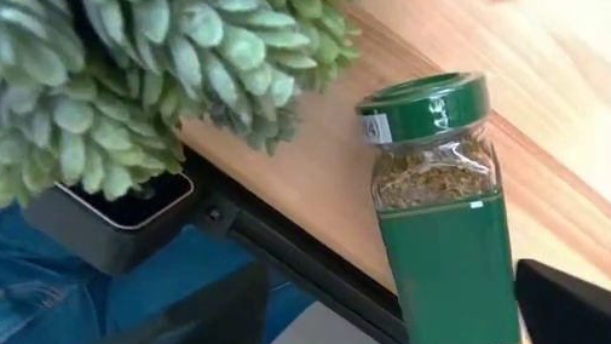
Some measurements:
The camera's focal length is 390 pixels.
As a diptych made by cutting this image in two, which panel shows the lid, left or right?
=> right
If a gradient fades the image to black at its top edge, which of the lid or the green-lidded jar would be dimmed more?
=> the lid
